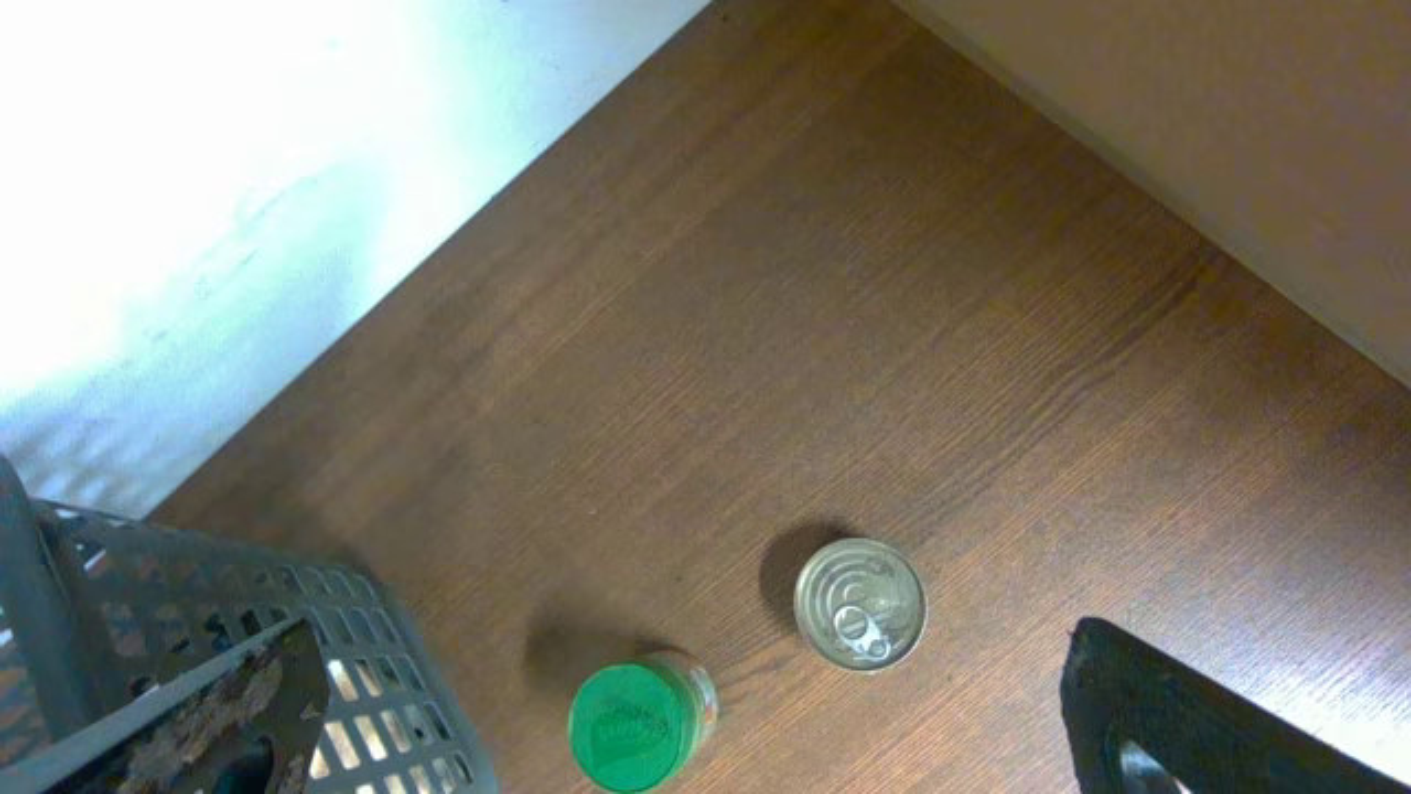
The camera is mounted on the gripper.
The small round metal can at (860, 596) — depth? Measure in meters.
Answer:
About 0.417 m.
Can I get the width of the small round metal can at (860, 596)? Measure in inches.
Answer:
About 2.9 in.
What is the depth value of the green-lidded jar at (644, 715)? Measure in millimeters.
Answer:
About 379 mm.
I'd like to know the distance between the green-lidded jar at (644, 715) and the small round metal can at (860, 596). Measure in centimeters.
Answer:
About 13.9 cm.
